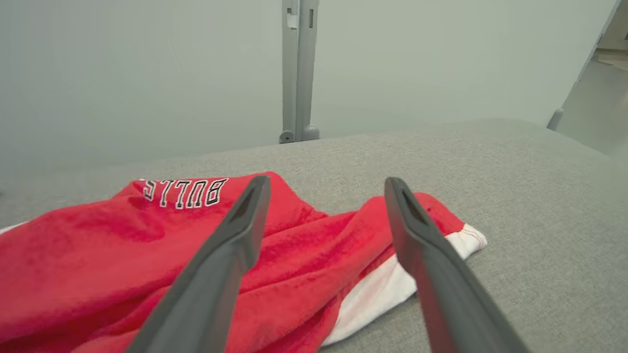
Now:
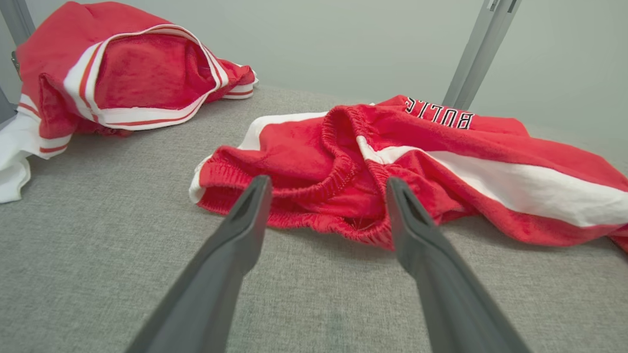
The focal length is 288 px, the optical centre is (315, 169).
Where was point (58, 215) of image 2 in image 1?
out of view
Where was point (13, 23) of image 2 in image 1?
out of view
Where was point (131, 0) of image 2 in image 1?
out of view
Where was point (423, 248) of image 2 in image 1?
on the gripper
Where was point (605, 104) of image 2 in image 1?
[422, 89]
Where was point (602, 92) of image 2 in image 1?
[415, 79]
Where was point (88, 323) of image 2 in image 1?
out of view
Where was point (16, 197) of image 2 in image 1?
out of view
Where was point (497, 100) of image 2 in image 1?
[332, 108]
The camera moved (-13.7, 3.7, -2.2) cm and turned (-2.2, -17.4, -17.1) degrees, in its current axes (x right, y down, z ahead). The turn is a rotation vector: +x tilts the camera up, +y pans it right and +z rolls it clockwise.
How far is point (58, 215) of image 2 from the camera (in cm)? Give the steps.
Match in image 1: out of view, so can't triangulate
Estimated depth ≈ 18.2 cm
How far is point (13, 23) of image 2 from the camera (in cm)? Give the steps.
Match in image 1: out of view, so can't triangulate
Estimated depth ≈ 59.7 cm
